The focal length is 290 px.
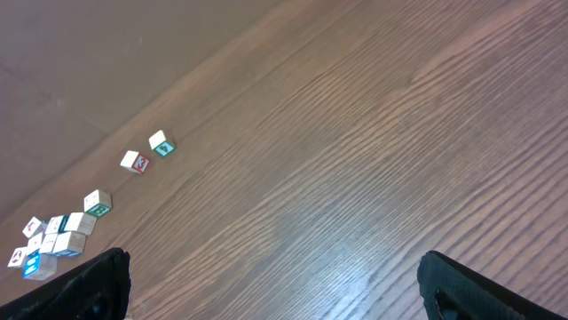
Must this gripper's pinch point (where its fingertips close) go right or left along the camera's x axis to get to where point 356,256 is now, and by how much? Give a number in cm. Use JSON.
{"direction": "right", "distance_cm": 8.4}

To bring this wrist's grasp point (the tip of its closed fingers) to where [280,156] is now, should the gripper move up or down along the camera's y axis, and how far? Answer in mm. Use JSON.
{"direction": "up", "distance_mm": 38}

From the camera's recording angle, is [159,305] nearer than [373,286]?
No

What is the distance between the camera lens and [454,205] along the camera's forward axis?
0.311 meters

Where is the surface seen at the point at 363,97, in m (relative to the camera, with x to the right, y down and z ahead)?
(0.122, -0.091, 0.428)

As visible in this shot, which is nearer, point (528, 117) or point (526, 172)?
point (526, 172)

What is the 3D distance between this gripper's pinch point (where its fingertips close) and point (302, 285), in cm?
26.0

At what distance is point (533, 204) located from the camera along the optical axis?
0.285 metres

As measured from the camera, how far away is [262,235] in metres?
0.379

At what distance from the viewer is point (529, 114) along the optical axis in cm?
32.8

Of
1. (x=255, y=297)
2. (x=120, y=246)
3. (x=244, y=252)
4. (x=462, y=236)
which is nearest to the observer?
(x=462, y=236)

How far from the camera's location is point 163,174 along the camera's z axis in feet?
1.659

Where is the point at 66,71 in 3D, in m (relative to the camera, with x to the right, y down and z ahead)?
(-0.387, -0.157, 0.513)

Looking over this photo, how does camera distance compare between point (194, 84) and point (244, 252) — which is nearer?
point (244, 252)

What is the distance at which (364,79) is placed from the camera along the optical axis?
444mm

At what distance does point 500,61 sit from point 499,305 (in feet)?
1.391

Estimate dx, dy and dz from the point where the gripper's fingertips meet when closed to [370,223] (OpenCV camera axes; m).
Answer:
(0.104, 0.040, 0.240)

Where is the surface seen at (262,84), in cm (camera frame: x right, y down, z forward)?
(-3.5, -13.7, 52.8)

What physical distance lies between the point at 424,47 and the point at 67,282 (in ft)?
1.617

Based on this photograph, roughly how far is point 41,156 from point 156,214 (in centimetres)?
32.9

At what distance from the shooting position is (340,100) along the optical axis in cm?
44.1

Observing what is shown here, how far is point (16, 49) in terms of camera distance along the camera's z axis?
45.9 cm

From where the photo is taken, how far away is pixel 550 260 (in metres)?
0.259

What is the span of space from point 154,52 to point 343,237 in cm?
50.5

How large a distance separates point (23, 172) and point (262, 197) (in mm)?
537

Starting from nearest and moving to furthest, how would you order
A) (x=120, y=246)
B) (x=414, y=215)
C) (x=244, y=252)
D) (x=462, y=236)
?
(x=462, y=236) < (x=414, y=215) < (x=244, y=252) < (x=120, y=246)

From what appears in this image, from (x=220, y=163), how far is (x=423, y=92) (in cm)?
31.9
